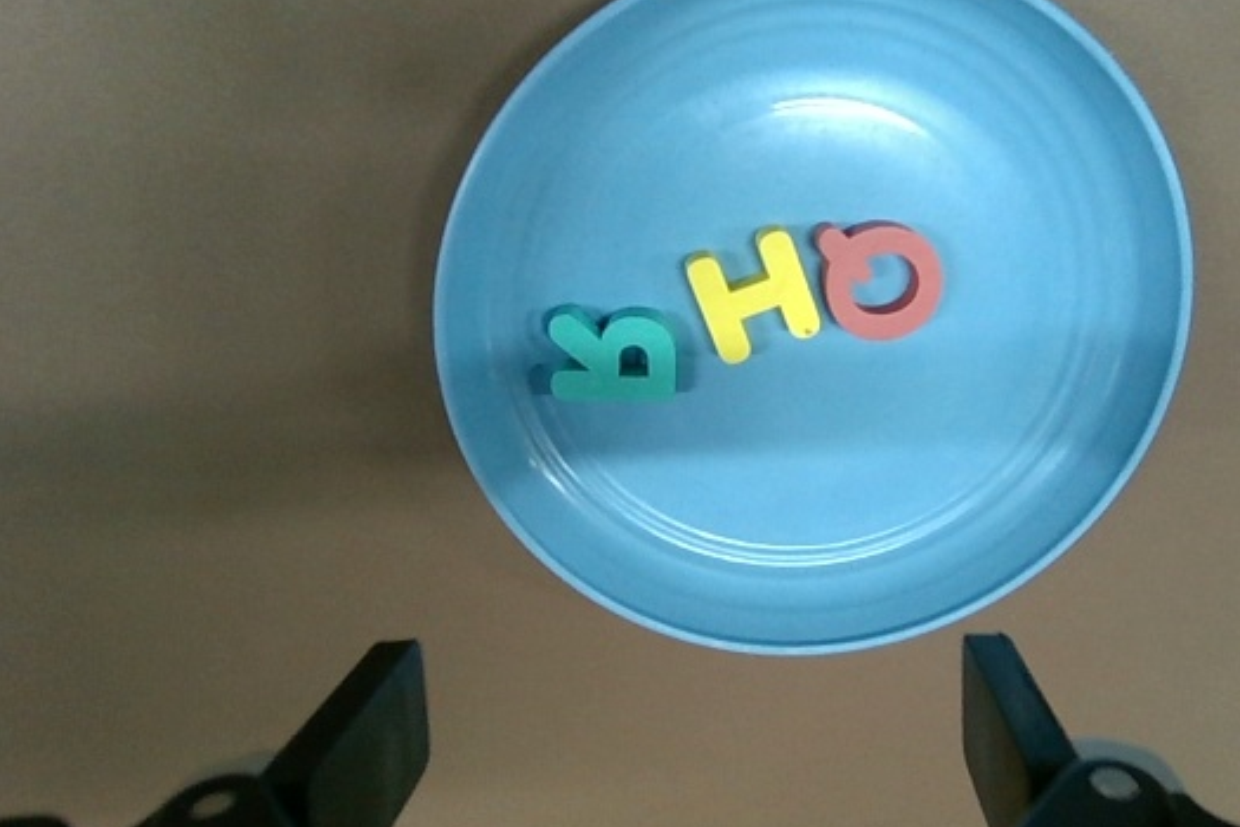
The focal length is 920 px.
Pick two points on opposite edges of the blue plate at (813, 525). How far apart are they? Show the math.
True size: about 19.5 cm
Edges: (433, 296), (1191, 296)
Apparent size = 1191 - 433 = 758 px
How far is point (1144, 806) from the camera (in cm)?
9.9
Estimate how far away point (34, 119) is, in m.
0.225
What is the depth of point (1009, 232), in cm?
25.3
